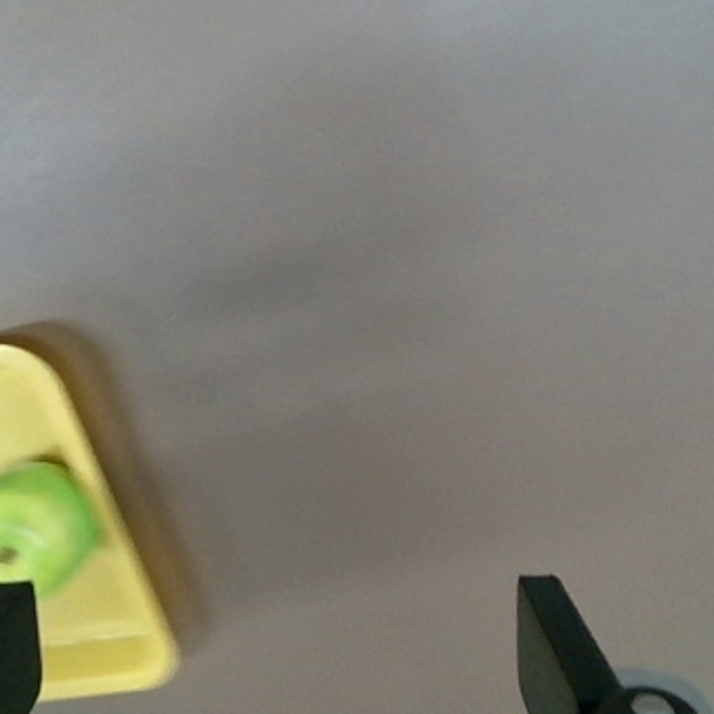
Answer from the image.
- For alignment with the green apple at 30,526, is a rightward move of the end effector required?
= Nope.
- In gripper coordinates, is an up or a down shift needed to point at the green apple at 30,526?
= down
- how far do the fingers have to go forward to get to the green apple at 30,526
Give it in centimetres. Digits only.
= 32.1
